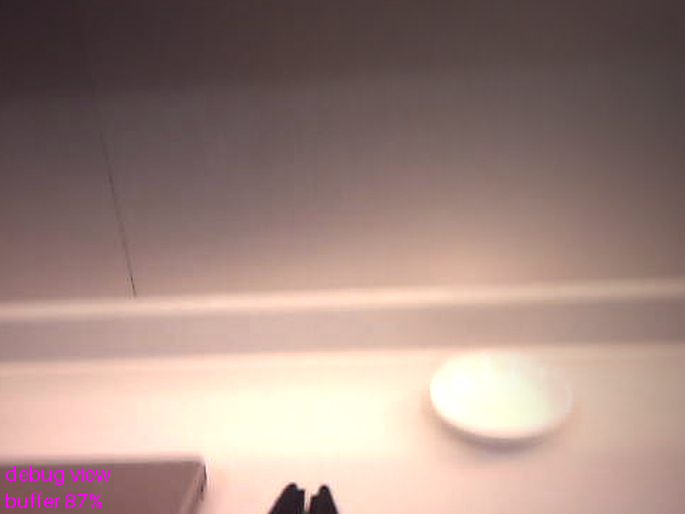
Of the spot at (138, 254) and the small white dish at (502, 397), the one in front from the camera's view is the small white dish at (502, 397).
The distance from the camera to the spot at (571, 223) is 20.8 inches.
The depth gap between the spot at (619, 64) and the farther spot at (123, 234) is 3.3 inches.
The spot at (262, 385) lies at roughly 21.3 inches from the camera.
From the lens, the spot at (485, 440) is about 17.1 inches away.
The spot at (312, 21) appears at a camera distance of 19.2 inches.
